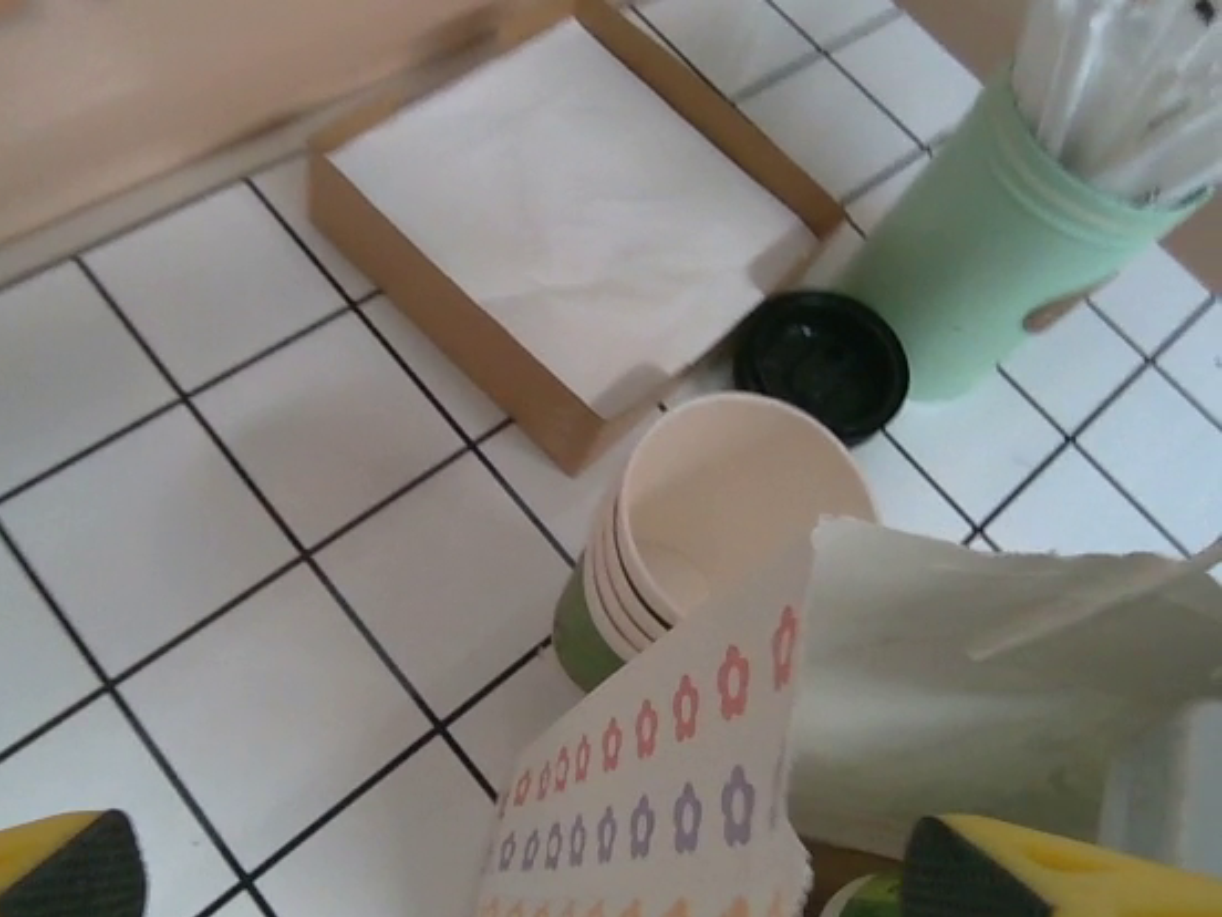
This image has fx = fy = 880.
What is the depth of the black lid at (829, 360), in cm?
46.5
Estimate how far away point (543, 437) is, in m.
0.44
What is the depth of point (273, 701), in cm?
37.7
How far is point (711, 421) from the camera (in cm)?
29.4
